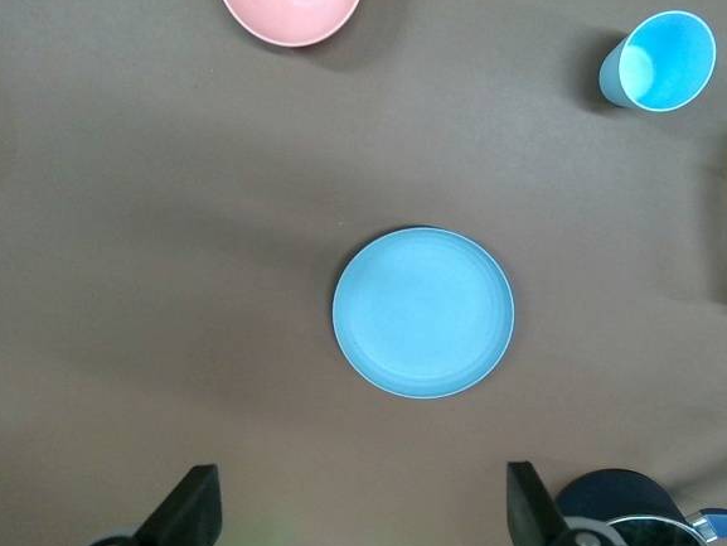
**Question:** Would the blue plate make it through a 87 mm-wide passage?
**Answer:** No.

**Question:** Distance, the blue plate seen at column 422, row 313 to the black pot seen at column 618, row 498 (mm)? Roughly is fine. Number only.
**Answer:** 309

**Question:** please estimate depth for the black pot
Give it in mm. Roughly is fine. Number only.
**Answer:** 555

